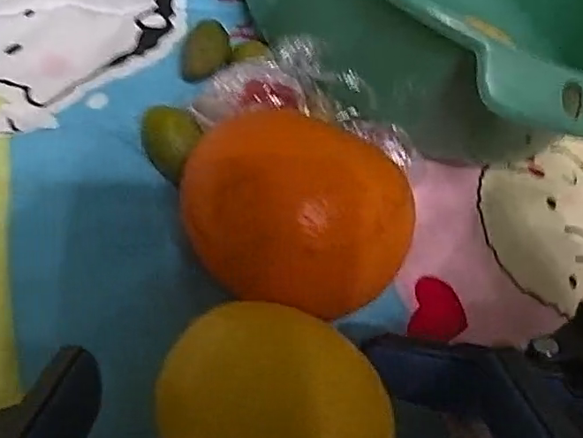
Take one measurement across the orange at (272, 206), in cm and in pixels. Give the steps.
Real size ≈ 6.3 cm
Endpoints: (179, 183), (412, 242)
Size in the image = √((412 - 179)² + (242 - 183)²) = 240 px
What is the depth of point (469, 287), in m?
0.186
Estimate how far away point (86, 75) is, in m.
0.188
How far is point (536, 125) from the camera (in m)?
0.156
